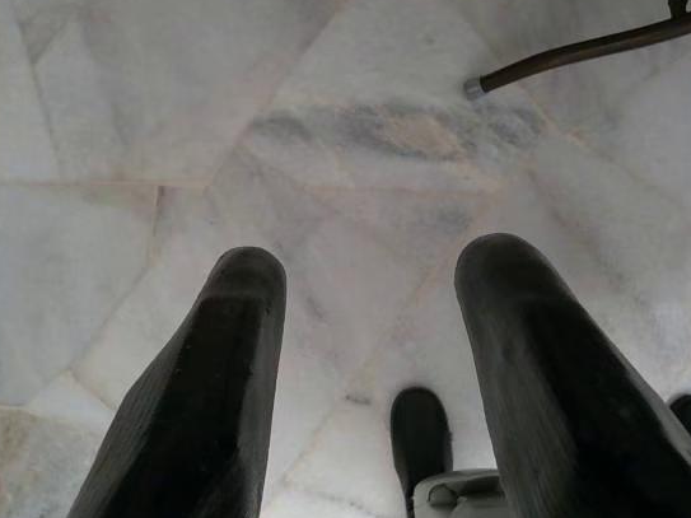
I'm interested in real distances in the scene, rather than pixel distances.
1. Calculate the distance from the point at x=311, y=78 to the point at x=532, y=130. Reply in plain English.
They're about 30.4 centimeters apart.
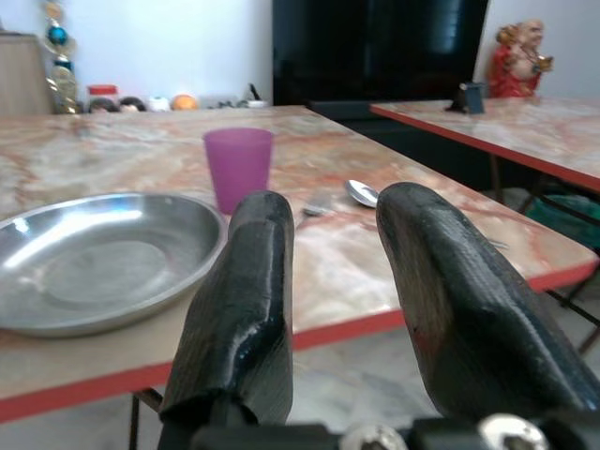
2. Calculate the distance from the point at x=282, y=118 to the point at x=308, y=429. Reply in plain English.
They're about 89.0 centimeters apart.
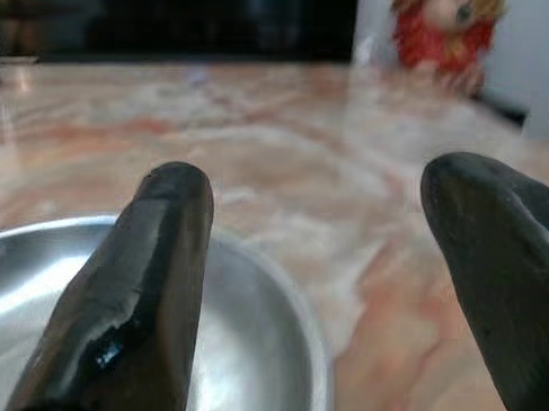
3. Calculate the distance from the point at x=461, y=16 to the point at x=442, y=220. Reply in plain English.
They're about 135.0 centimeters apart.
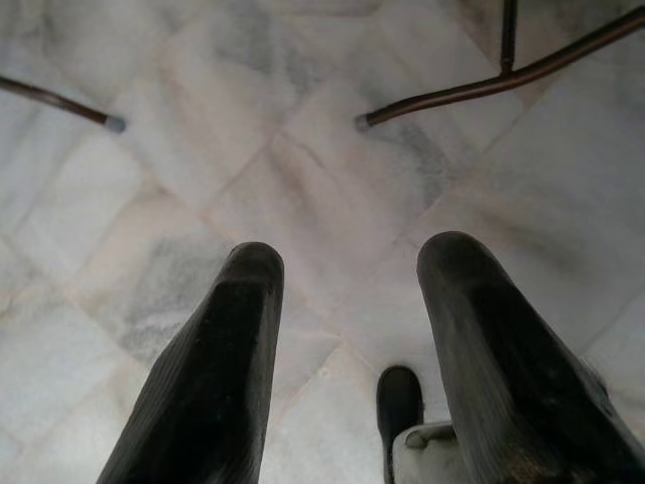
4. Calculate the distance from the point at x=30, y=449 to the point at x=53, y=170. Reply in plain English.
They're about 47.9 centimeters apart.
